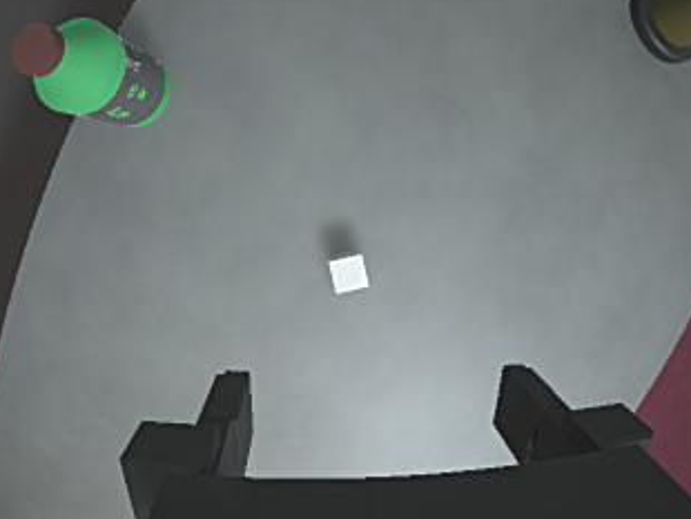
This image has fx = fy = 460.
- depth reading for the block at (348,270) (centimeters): 35.4
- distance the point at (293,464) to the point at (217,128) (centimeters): 31.4
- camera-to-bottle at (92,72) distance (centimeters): 22.8
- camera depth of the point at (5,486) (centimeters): 40.8
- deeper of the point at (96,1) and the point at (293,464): point at (96,1)
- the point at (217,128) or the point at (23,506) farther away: point at (23,506)
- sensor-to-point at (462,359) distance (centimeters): 39.9
